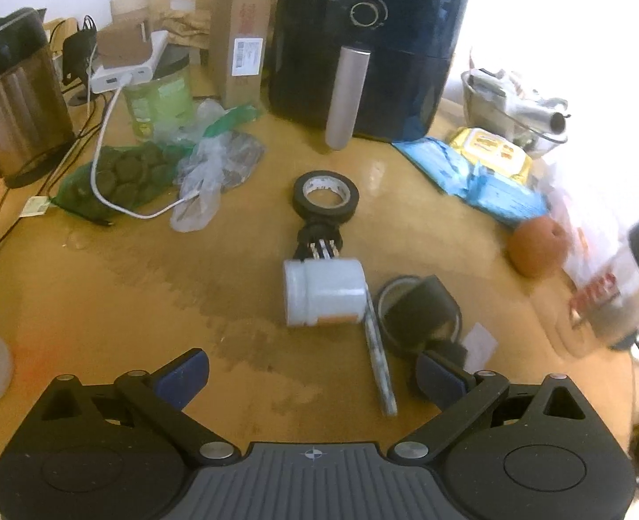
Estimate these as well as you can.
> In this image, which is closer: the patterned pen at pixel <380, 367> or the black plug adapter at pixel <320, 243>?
patterned pen
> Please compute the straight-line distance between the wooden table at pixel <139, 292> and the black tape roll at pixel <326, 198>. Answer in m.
0.222
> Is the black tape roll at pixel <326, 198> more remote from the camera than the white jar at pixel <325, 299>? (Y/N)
Y
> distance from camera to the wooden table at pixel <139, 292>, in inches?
10.8
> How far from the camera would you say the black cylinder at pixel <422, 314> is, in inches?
9.6
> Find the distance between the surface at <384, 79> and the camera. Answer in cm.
37.1
